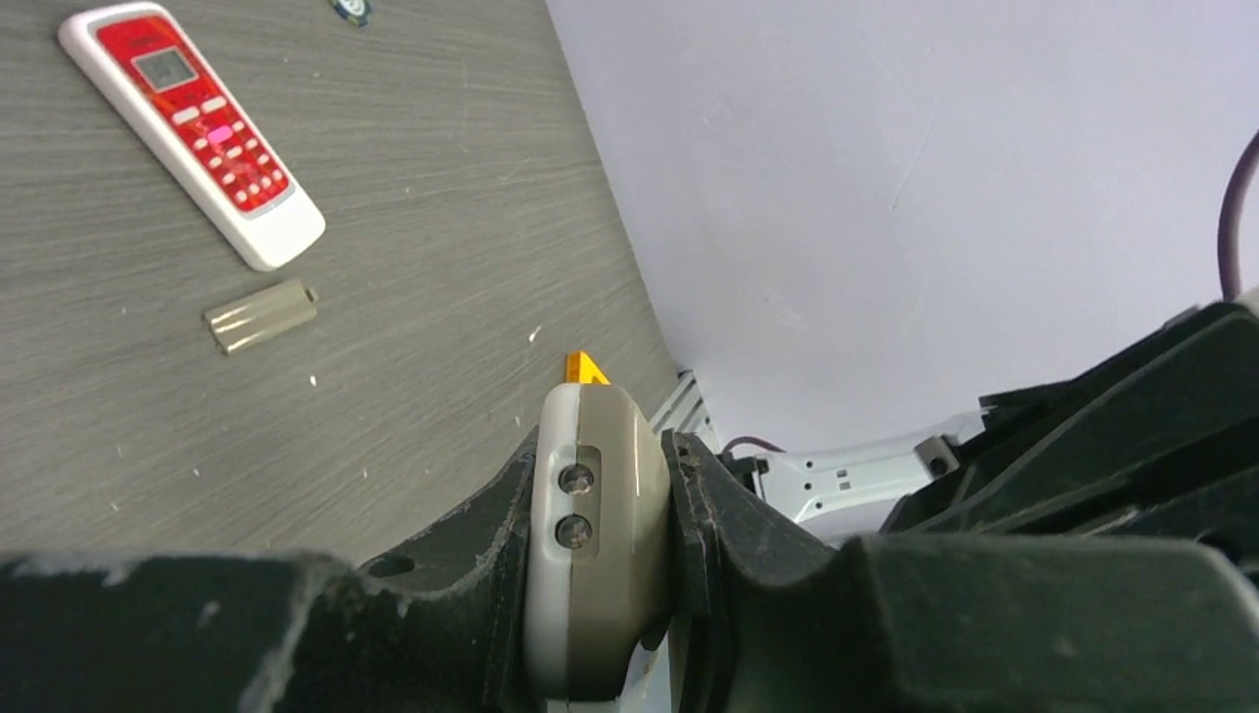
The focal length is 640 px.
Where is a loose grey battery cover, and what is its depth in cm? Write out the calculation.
Location: (260, 314)
Opposite edges: (212, 336), (313, 295)
Apparent size = sqrt((313 - 212)^2 + (336 - 295)^2) = 109 px
Actual size: about 5.6 cm
Distance = focal length * actual size / apparent size = 640 * 5.6 / 109 = 32.9 cm
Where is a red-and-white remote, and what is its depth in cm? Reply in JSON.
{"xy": [195, 132], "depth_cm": 31.4}
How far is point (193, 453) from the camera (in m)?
0.293
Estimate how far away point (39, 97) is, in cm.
27.3
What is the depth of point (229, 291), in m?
0.328
